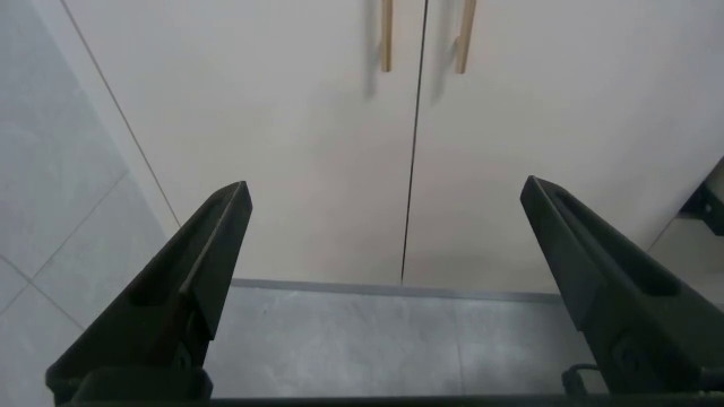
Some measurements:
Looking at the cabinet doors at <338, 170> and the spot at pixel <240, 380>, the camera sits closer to the cabinet doors at <338, 170>.
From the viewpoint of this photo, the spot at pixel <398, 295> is 81.7 cm away.
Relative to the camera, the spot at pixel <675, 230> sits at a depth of 54.8 cm.
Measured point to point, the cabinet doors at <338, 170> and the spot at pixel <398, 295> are 40.9 cm apart.
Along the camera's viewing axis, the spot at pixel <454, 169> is 49.9 cm out.
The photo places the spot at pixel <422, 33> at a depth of 38.0 cm.
